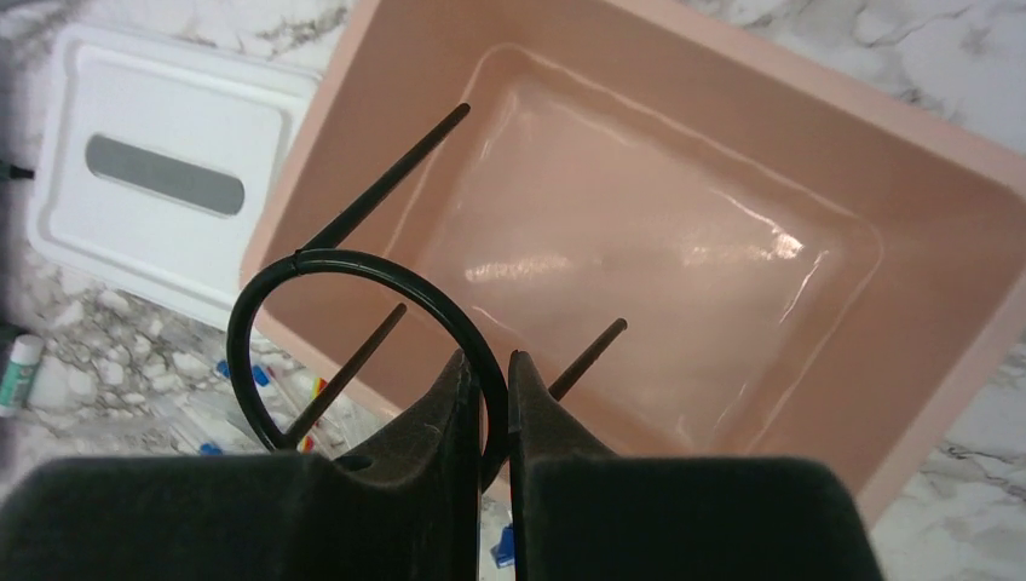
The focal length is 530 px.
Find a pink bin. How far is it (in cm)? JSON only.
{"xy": [920, 157], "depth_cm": 18.6}
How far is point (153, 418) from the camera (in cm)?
46.8
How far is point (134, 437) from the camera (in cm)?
47.4
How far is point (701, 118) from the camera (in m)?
0.271
